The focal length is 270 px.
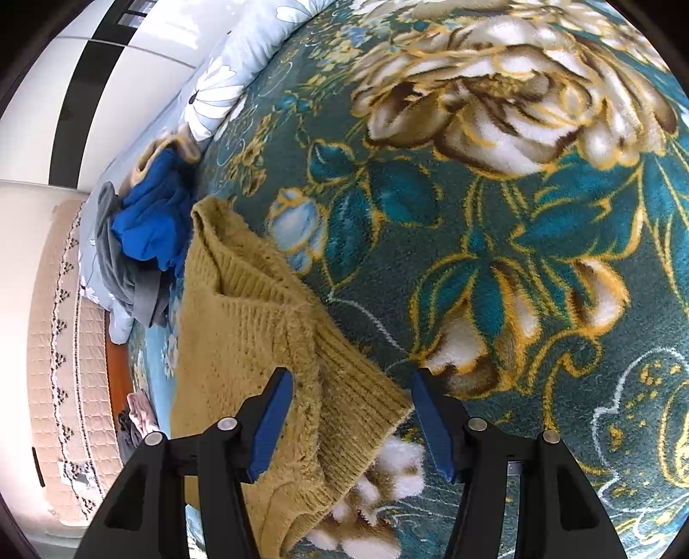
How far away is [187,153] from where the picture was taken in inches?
13.46

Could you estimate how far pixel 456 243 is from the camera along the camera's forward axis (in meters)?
0.114

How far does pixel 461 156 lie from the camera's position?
113 mm

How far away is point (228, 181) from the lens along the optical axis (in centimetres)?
28.9

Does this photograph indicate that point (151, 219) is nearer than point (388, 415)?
No

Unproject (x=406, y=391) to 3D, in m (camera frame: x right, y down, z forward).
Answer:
(0.028, 0.044, 0.122)

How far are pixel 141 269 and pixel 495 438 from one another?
1.485 ft

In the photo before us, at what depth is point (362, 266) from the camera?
147 millimetres

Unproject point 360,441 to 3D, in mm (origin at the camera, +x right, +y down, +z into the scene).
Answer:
(6, 73, 123)

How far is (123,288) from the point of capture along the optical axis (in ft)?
0.943

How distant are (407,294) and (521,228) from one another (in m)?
0.064

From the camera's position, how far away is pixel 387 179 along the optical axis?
14.0 cm

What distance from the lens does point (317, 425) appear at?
13.0 cm

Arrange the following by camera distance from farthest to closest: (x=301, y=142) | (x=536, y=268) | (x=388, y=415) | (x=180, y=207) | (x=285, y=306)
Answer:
(x=180, y=207), (x=301, y=142), (x=285, y=306), (x=388, y=415), (x=536, y=268)

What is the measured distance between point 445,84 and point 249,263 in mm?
183

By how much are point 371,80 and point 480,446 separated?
0.236 m

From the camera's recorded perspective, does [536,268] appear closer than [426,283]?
Yes
